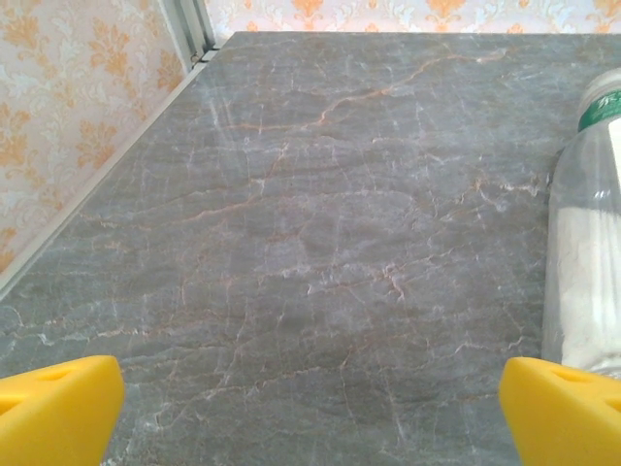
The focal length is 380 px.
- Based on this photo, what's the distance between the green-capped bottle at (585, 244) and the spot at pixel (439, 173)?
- approximately 5 inches
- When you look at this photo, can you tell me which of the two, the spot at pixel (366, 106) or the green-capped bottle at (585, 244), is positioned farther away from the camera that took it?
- the spot at pixel (366, 106)
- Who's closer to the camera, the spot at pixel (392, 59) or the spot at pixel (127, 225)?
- the spot at pixel (127, 225)
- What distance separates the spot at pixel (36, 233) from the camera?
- approximately 13 inches
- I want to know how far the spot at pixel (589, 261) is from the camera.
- approximately 6 inches
